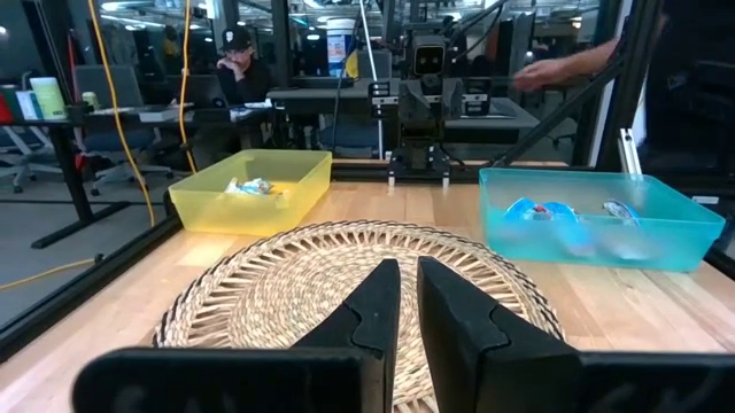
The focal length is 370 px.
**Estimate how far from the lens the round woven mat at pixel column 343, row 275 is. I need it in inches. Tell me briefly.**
Maybe 16.8 inches.

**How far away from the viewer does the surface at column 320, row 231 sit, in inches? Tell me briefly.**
Looks like 20.8 inches.

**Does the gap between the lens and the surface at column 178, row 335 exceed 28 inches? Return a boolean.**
false

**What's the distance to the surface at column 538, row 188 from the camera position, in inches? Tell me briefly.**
23.7 inches.

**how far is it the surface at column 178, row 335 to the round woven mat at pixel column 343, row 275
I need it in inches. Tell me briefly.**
approx 6.9 inches

